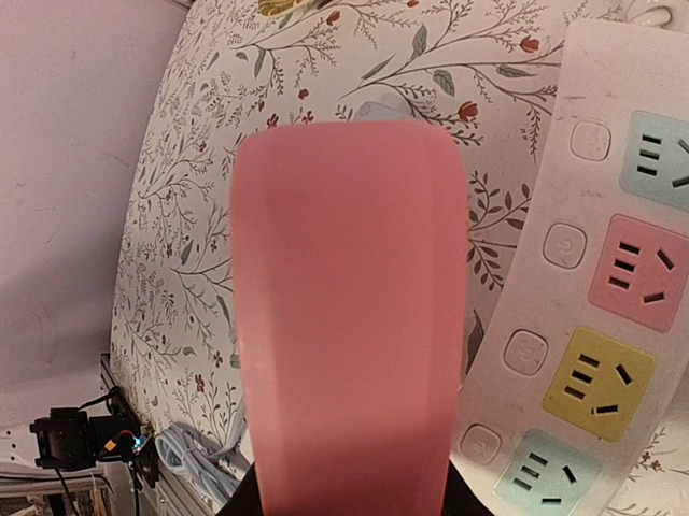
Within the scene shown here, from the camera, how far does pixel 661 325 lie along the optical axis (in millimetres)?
90

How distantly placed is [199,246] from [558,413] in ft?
1.09

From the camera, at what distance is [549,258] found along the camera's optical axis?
0.12 metres

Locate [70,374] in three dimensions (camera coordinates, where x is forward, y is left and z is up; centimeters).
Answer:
(54.2, 53.2, -23.0)

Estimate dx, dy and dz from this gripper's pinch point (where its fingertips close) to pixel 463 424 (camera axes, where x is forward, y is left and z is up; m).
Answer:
(0.039, -0.046, -0.016)

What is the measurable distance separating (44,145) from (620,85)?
28.66 inches

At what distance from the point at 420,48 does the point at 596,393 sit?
210mm

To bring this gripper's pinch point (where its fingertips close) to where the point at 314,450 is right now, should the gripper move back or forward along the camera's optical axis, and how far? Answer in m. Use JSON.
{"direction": "back", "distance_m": 0.047}

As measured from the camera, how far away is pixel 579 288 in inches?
4.39

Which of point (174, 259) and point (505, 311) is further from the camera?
point (174, 259)

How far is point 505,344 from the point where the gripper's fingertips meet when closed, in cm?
7.0

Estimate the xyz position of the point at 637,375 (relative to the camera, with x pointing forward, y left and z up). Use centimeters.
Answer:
(9.2, -9.9, -4.1)

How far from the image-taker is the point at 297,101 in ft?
0.90

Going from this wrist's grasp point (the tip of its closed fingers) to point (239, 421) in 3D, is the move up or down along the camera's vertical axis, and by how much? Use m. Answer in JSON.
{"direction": "down", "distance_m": 0.085}

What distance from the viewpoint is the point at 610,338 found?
101mm

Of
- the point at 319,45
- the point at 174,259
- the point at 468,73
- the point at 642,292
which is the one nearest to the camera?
the point at 642,292

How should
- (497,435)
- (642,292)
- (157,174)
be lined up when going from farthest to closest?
(157,174), (497,435), (642,292)

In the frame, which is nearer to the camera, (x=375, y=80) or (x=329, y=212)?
(x=329, y=212)

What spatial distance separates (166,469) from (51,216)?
459mm

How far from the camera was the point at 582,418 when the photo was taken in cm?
10.2

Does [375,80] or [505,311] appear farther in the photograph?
[375,80]

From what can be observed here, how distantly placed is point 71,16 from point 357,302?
763 mm

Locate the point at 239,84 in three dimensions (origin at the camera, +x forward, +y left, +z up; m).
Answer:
(0.344, 0.112, 0.179)

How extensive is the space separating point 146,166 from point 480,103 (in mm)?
513

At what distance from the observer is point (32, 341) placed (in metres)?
0.48

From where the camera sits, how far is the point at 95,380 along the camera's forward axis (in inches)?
22.98

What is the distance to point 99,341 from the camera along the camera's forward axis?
588mm
